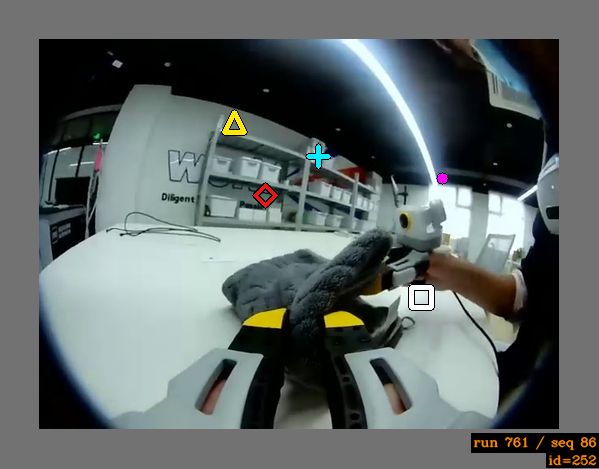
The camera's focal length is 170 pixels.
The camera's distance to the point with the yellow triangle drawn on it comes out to 2.27 m.
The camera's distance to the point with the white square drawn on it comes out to 0.31 m.
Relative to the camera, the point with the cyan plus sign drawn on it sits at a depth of 2.89 m.
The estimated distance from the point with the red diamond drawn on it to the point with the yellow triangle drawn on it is 1.42 m.
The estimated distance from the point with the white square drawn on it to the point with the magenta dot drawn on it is 6.14 m.
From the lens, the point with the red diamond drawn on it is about 2.91 m away.
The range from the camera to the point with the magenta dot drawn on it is 4.08 m.
